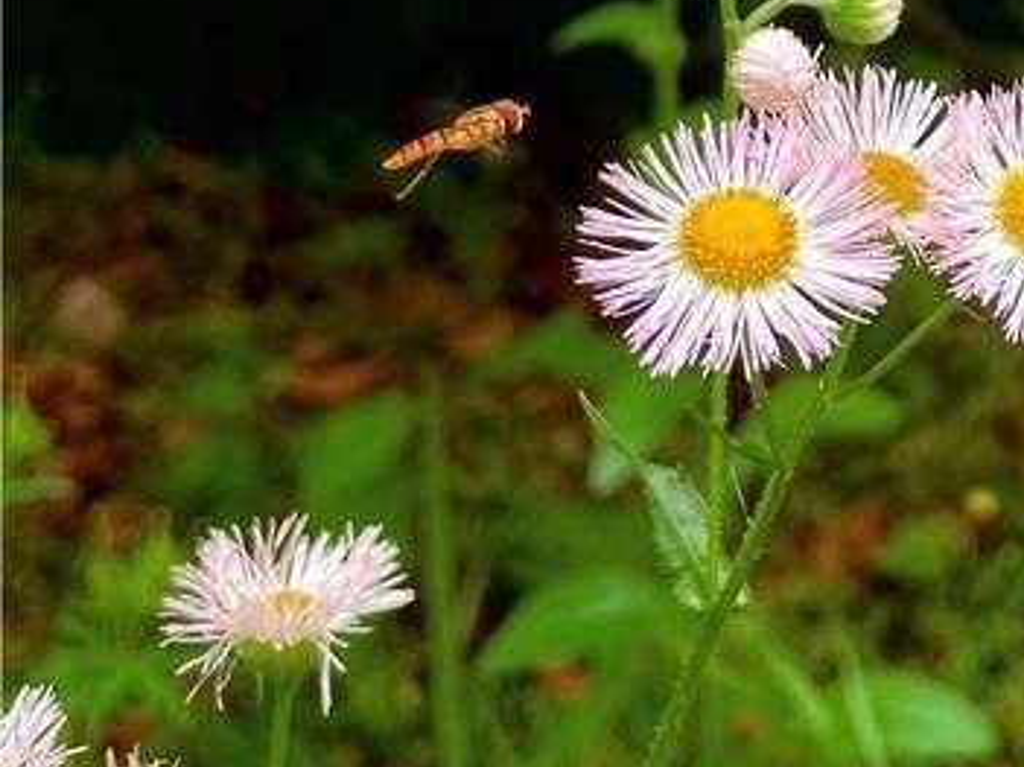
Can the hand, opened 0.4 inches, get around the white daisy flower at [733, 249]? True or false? false
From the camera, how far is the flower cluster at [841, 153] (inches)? 11.3 inches
